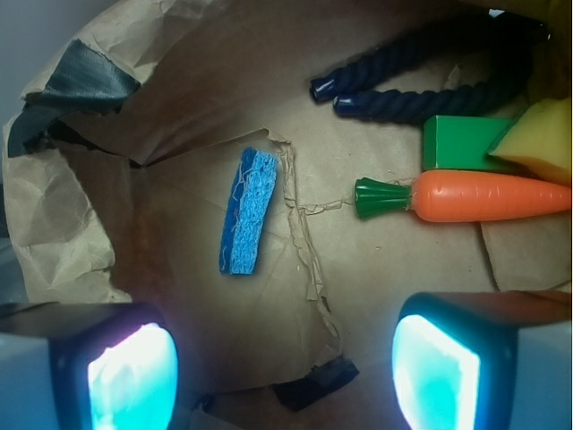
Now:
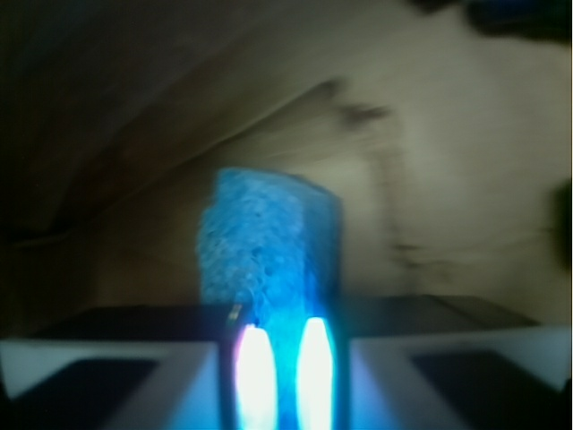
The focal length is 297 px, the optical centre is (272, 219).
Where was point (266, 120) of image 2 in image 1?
[252, 132]
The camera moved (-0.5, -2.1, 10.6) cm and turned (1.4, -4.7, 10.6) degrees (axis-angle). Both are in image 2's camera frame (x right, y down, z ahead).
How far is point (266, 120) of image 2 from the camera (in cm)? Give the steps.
In image 1: (252, 132)
Lens distortion: small
With the camera's turn undone = (252, 132) rotated by (-1.4, 4.7, -10.6) degrees = (261, 143)
Shift in y = 143 − 120 = 23 px
Pixels from centre = 143 − 219 = -76 px
Depth = (focal length × move down − pixels from centre × move ahead) / shift = (297 × (-2.1) − (-76) × 10.6) / 23 = (-623.7 − (-805.6)) / 23 = 181.9 / 23 = 7.9 cm
